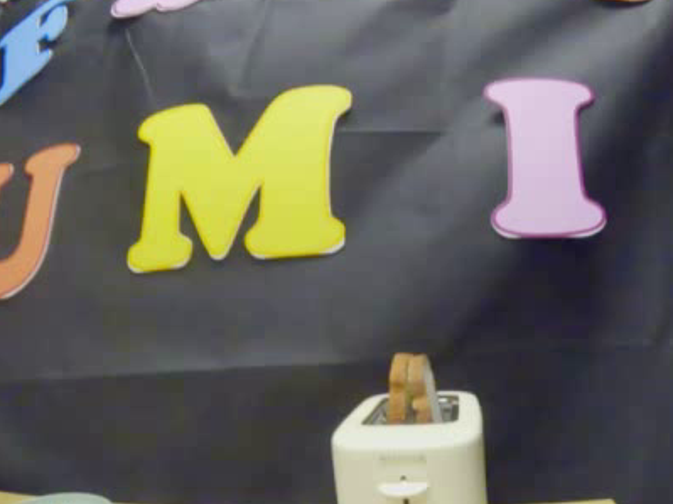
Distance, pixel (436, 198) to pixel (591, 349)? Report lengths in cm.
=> 33.5 cm.
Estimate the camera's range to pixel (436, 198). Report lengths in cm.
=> 77.0 cm.
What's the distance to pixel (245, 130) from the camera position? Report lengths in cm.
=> 84.3 cm.
